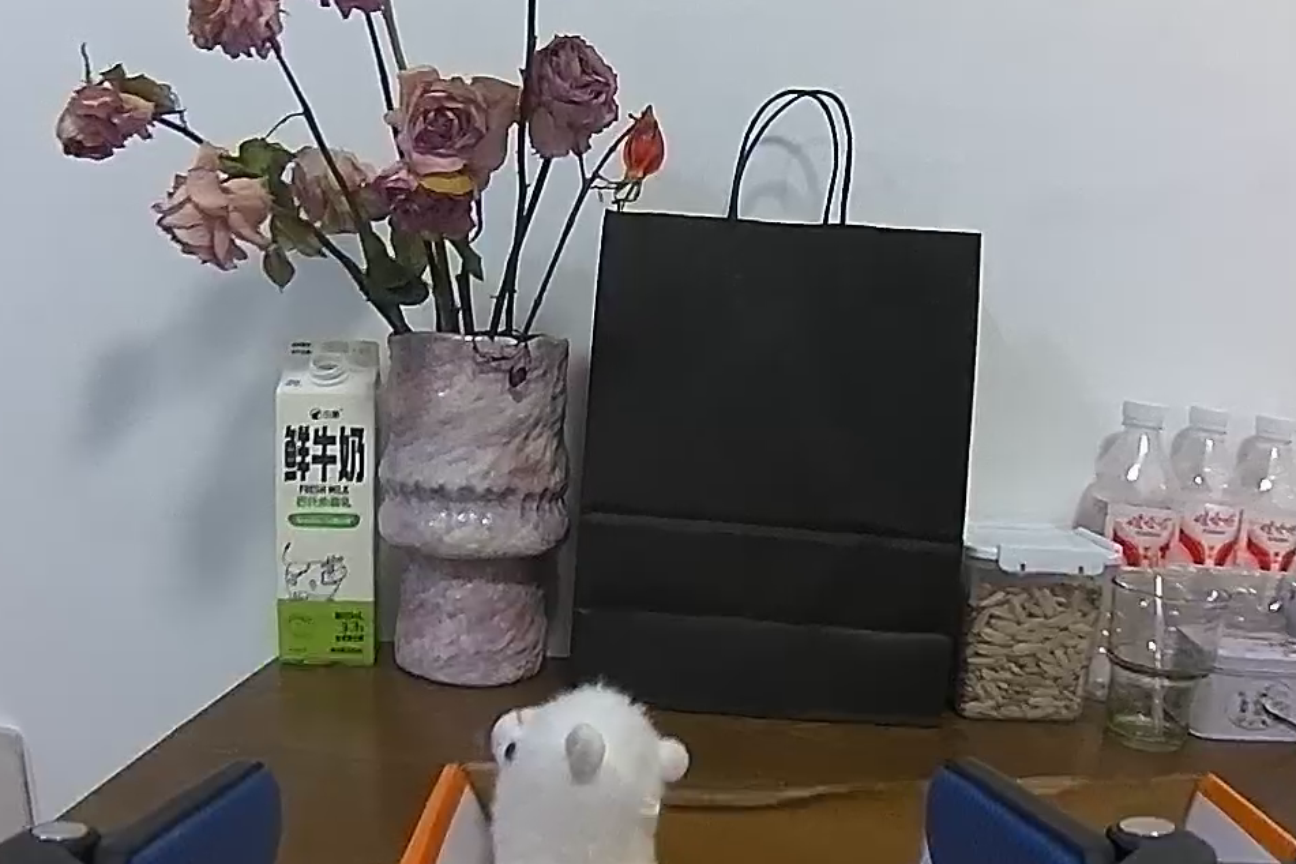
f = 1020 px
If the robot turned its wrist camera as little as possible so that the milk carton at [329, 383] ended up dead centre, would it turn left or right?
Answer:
left
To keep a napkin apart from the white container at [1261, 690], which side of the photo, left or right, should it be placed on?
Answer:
left
